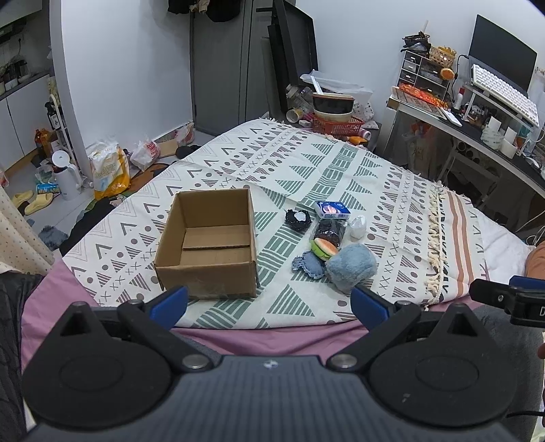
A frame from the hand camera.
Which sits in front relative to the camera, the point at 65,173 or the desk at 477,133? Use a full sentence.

For the point at 65,173 versus the desk at 477,133, closer to the camera is the desk.

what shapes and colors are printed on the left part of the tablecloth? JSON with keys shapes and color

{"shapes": "striped triangles", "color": "black on white"}

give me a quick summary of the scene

A black two-fingered gripper with blue tips hangs over a table covered in a patterned cloth. An open, empty cardboard box sits beside a small group of items, including a light blue fluffy ball. Behind it is a cluttered room with a desk, a monitor and bags on the floor.

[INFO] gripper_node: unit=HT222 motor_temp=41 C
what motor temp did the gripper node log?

The logged motor temp is 41 C.

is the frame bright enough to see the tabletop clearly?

Yes, brightly and evenly lit

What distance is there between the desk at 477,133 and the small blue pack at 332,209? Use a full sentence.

The 3D distance between the desk at 477,133 and the small blue pack at 332,209 comes to 69.9 cm.

